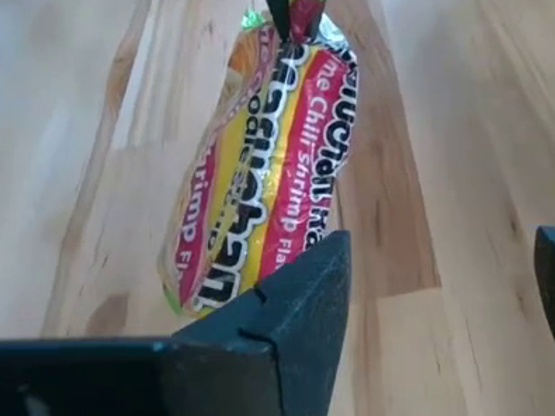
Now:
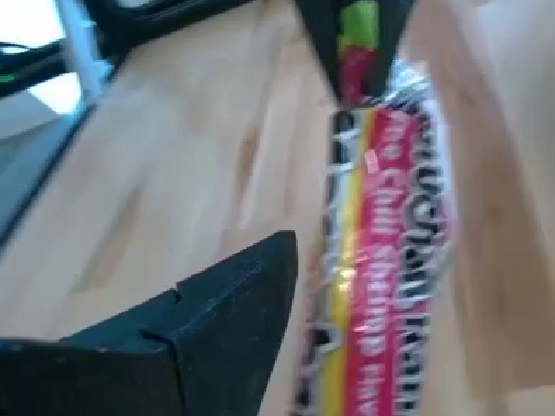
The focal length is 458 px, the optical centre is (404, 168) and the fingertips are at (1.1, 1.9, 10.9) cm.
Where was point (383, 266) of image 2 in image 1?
[303, 168]
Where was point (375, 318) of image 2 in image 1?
[294, 205]
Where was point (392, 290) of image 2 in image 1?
[307, 187]
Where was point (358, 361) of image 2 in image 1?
[278, 235]
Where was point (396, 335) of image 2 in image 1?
[307, 220]
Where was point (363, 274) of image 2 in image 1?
[288, 172]
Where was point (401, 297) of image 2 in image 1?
[311, 193]
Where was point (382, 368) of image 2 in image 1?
[293, 242]
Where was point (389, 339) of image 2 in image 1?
[302, 222]
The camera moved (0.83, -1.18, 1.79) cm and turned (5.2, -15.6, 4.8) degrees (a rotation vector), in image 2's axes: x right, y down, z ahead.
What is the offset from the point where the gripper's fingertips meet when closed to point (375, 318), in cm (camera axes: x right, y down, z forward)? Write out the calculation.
Match in image 1: (294, 205)
Lens distortion: small
With the camera's turn undone = (294, 205) rotated by (-5.2, 15.6, -4.8) degrees = (425, 250)
Parallax in y = 250 - 318 = -68 px
Pixels from centre = 250 - 168 = 82 px
Depth = (focal length * move down - pixels from centre * move ahead) / parallax = (458 * (-1.18) - 82 * 1.79) / (-68) = (-540.44 - 146.78) / (-68) = -687.22 / (-68) = 10.1 cm
Right of the camera = (x - centre x) * depth / focal length = (375 - 404) * 10.1 / 458 = -0.6 cm
Down from the camera = (y - centre y) * depth / focal length = (318 - 168) * 10.1 / 458 = 3.3 cm
Offset = (right, down, depth) - fingertips = (-0.6, 3.3, 10.1) - (1.1, 1.9, 10.9) = (-1.7, 1.4, -0.8) cm
Between the fingers? maybe
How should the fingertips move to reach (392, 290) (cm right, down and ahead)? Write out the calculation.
Match in image 1: (307, 187)
Lens distortion: small
With the camera's turn undone = (307, 187) rotated by (-5.2, 15.6, -4.8) degrees = (436, 231)
Parallax in y = 231 - 290 = -59 px
Pixels from centre = 231 - 168 = 63 px
Depth = (focal length * move down - pixels from centre * move ahead) / parallax = (458 * (-1.18) - 63 * 1.79) / (-59) = (-540.44 - 112.77) / (-59) = -653.21 / (-59) = 11.1 cm
Right of the camera = (x - centre x) * depth / focal length = (392 - 404) * 11.1 / 458 = -0.3 cm
Down from the camera = (y - centre y) * depth / focal length = (290 - 168) * 11.1 / 458 = 3.0 cm
Offset = (right, down, depth) - fingertips = (-0.3, 3.0, 11.1) - (1.1, 1.9, 10.9) = (-1.4, 1.1, 0.2) cm
Between the fingers? maybe
